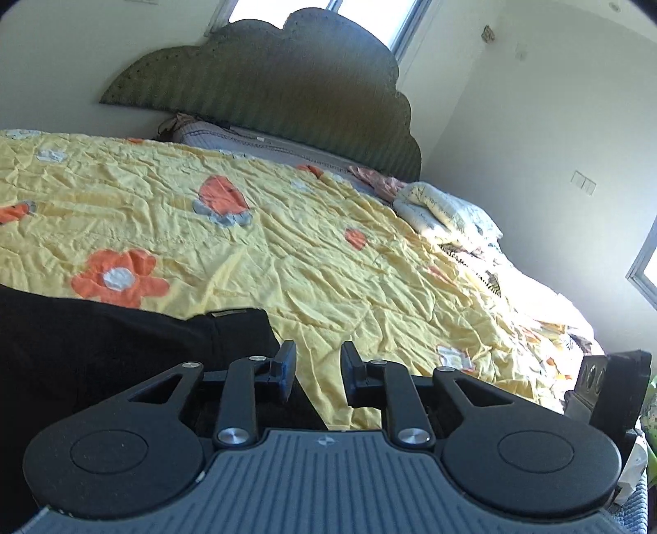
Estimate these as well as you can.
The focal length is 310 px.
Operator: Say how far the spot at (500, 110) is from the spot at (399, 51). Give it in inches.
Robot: 33.2 in
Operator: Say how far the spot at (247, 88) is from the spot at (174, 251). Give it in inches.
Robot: 50.1 in
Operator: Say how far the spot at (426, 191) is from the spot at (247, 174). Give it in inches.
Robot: 25.2 in
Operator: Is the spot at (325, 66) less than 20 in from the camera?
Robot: no
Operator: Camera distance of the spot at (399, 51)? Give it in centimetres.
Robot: 148.2 cm
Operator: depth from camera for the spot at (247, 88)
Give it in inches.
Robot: 48.2 in
